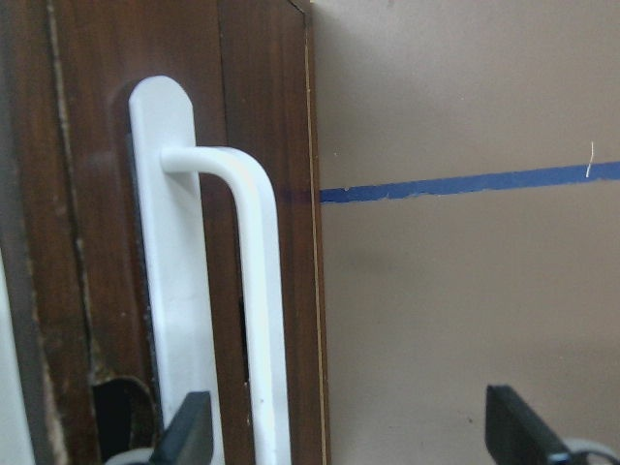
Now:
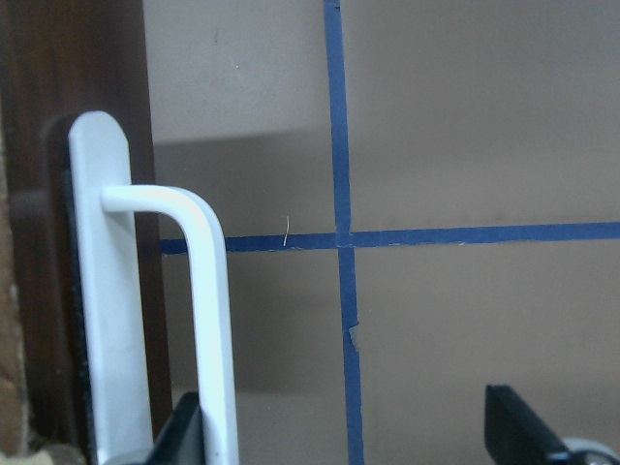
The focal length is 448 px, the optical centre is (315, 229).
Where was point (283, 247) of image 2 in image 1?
[585, 179]
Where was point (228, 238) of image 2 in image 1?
[514, 173]
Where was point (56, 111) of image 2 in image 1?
moved
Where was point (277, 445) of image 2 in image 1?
[569, 396]
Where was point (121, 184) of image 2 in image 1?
moved
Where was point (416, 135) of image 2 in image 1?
out of view
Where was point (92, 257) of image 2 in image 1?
moved
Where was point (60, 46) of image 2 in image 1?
moved
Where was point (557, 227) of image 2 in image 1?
out of view
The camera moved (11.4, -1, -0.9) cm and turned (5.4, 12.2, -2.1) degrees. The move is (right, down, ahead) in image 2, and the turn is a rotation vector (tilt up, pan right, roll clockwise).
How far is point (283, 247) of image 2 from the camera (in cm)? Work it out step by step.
In image 1: (585, 179)
Lens distortion: small
Without the rotation = (585, 179) rotated by (-5.4, -12.2, 2.1) degrees = (468, 232)
Disparity in x = 468 - 283 = 185 px
Pixels from centre = 468 - 315 = 153 px
Depth = (focal length · move right - pixels from centre · move ahead) / disparity = (448 · 11.4 - 153 · (-0.9)) / 185 = (5107.2 - (-137.7)) / 185 = 5244.9 / 185 = 28.4 cm
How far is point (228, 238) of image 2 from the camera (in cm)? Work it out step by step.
In image 1: (514, 173)
Lens distortion: small
Without the rotation = (514, 173) rotated by (-5.4, -12.2, 2.1) degrees = (408, 223)
Disparity in x = 408 - 228 = 180 px
Pixels from centre = 408 - 315 = 93 px
Depth = (focal length · move right - pixels from centre · move ahead) / disparity = (448 · 11.4 - 93 · (-0.9)) / 180 = (5107.2 - (-83.7)) / 180 = 5190.9 / 180 = 28.8 cm
